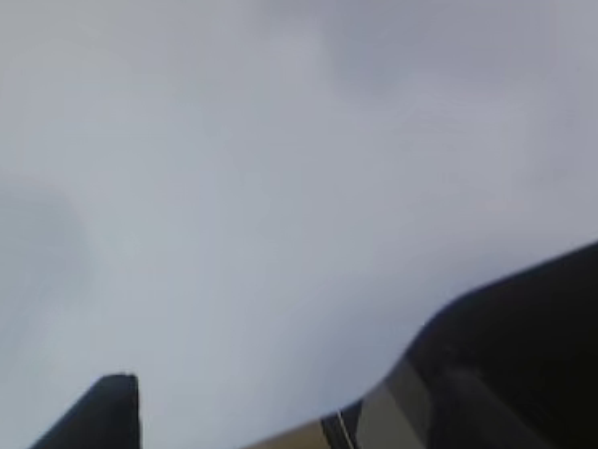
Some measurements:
| depth of the spot at column 77, row 211 | 28.4cm. |
| the spot at column 81, row 221 distance to camera | 28.5cm. |
| depth at the spot at column 45, row 322 | 28.7cm. |
| direct distance the spot at column 45, row 322–the spot at column 60, row 127 | 7.1cm. |
| the spot at column 153, row 71 depth | 28.1cm. |
| lens-to-spot at column 333, row 31 distance | 28.3cm. |
| 3D distance between the spot at column 333, row 31 and the spot at column 81, row 221 | 11.4cm. |
